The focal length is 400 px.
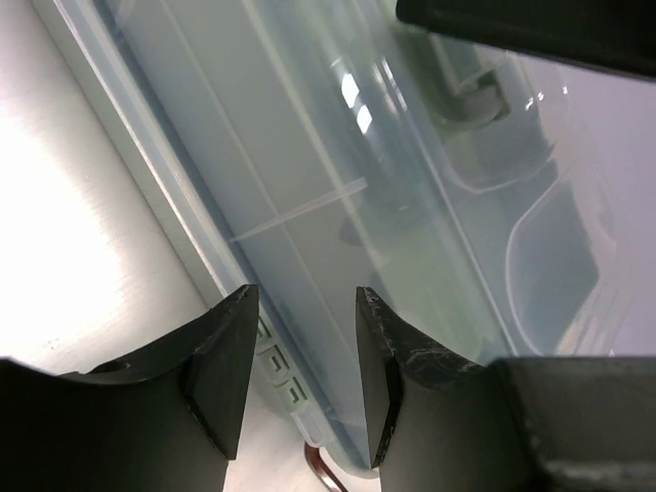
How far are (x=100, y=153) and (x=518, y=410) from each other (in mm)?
303

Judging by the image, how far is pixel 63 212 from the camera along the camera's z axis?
256 mm

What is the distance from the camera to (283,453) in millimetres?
320

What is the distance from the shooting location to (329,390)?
0.672 feet

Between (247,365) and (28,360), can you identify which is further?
(28,360)

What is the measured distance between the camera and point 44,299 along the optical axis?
0.244m

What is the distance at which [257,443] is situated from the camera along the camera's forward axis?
0.309m

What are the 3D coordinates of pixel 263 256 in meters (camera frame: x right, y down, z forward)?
(-0.027, 0.003, 0.191)

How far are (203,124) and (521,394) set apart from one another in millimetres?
174

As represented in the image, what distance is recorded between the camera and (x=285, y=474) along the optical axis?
31.8cm

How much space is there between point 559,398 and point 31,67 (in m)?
0.332

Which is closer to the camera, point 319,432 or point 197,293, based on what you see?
point 319,432

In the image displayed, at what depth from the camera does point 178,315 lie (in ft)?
0.949

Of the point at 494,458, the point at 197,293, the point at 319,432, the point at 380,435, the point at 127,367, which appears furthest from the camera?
the point at 197,293

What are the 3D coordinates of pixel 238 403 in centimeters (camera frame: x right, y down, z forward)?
(-2.5, 4.7, 12.3)

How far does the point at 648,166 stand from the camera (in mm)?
527

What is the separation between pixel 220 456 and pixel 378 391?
1.72 inches

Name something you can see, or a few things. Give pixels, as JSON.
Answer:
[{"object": "translucent lid", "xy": [410, 255]}]
